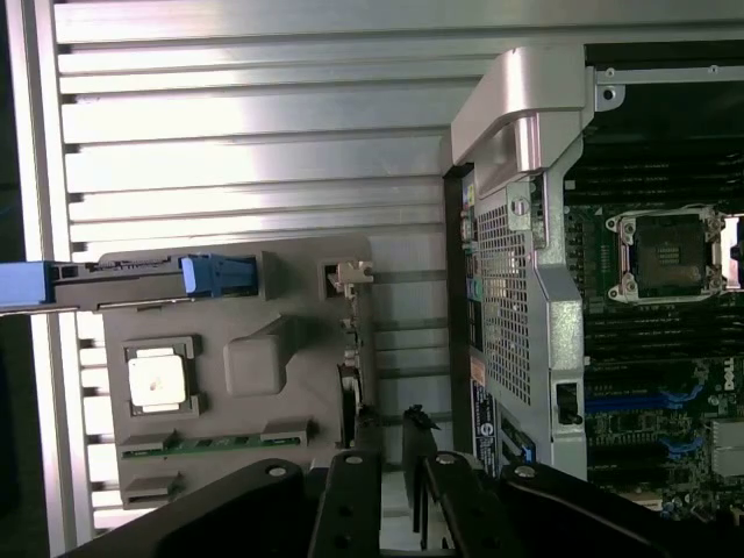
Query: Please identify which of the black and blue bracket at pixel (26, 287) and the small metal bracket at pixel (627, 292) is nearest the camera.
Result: The black and blue bracket.
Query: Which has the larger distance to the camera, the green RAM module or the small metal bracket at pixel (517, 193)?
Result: The green RAM module.
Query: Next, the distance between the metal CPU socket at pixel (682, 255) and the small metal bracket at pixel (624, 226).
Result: 0.054 m.
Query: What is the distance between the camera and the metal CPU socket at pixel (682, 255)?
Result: 0.366 m.
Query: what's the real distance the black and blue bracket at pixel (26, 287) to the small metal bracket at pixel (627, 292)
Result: 0.397 m.
